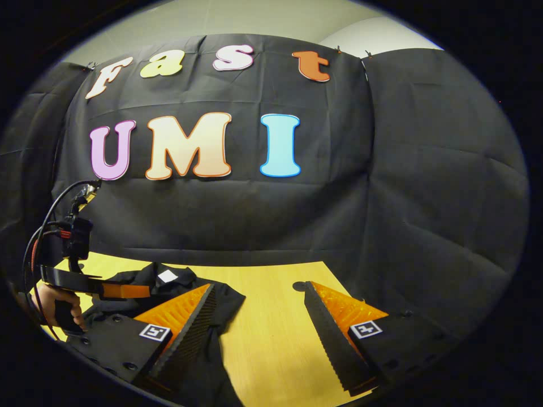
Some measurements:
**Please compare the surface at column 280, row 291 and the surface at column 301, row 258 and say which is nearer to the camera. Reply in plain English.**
The surface at column 280, row 291 is the nearer one.

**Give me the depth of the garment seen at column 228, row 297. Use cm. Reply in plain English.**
Its depth is about 44.6 cm.

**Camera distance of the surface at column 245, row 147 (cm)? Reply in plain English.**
That's 71.3 cm.

